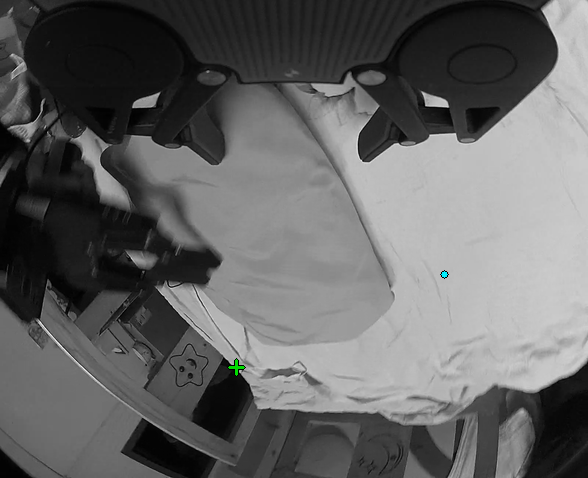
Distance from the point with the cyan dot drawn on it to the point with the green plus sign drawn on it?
around 0.510 meters
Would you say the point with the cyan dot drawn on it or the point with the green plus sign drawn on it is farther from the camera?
the point with the green plus sign drawn on it
